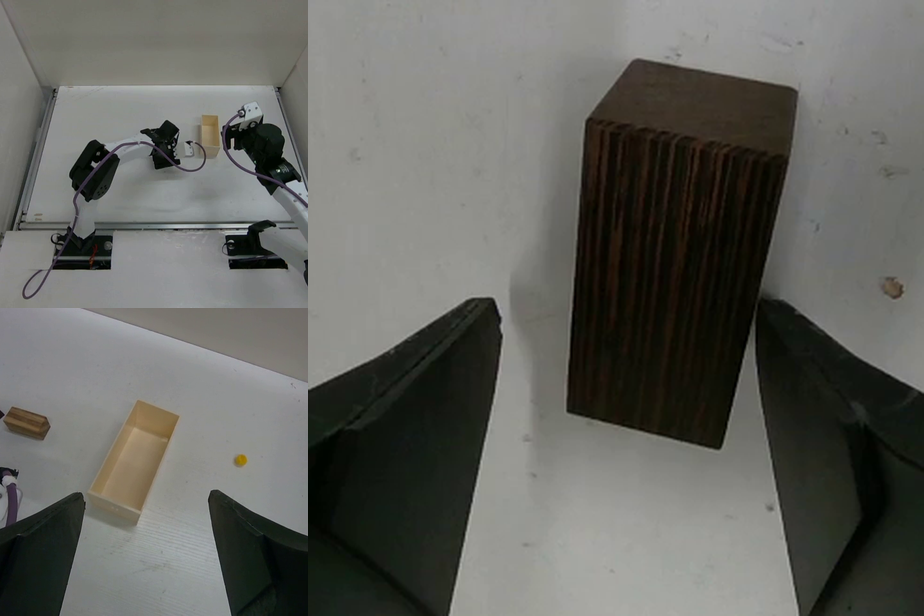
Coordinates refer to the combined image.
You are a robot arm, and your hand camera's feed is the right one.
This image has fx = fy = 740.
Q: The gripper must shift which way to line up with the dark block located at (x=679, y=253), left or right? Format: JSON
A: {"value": "right"}
